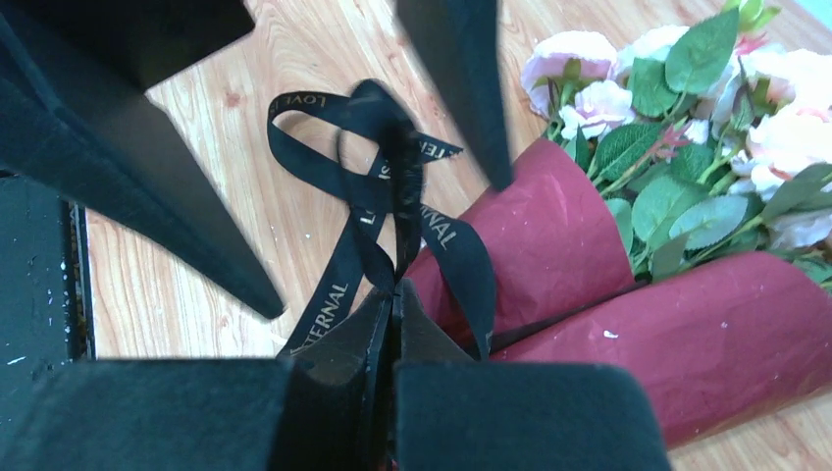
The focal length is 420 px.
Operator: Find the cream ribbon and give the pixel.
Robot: Cream ribbon not found.
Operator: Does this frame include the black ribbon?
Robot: Yes.
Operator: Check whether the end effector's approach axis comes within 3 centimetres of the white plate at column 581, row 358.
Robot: Not in this picture.
